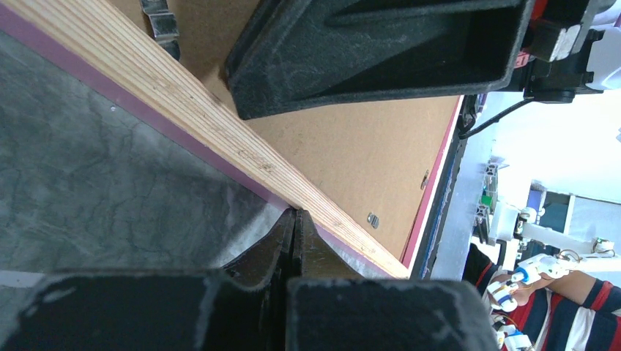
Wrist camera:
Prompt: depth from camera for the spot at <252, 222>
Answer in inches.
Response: 6.0 in from the camera.

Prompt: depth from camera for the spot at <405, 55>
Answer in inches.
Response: 3.7 in from the camera.

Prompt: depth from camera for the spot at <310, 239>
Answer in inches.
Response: 4.0 in from the camera.

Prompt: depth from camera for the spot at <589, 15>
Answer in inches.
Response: 3.3 in from the camera.

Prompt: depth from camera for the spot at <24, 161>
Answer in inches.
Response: 3.1 in from the camera.

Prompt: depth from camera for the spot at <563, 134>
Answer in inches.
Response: 65.1 in from the camera.

